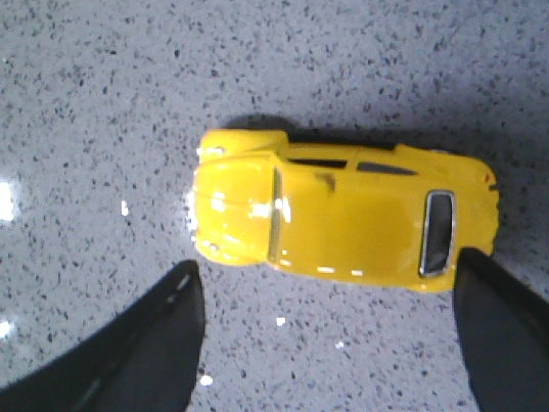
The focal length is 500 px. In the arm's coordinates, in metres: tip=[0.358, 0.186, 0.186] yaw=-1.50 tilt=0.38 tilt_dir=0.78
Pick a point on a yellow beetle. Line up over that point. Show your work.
Yellow beetle: pixel (360, 215)
Going straight down, the gripper lands at: (366, 250)
Gap right in the image ≈ -0.001 m
Gap up in the image ≈ 0.010 m
Image right, in the arm's axes = (cos(yaw), sin(yaw)) = (cos(-1.50), sin(-1.50)) = (0.071, -0.997)
Image up, in the arm's axes = (-sin(yaw), cos(yaw)) = (0.997, 0.071)
Move = gap right * image right + gap up * image up = -0.001 * (0.071, -0.997) + 0.010 * (0.997, 0.071) = (0.010, 0.002) m
Goal = tip + move = (0.358, 0.186) + (0.010, 0.002) = (0.368, 0.188) m
Distance to move = sqrt(0.010^2 + 0.002^2) = 0.010 m
Already lined up (within 0.02 m)? 0.010 < 0.02, so yes
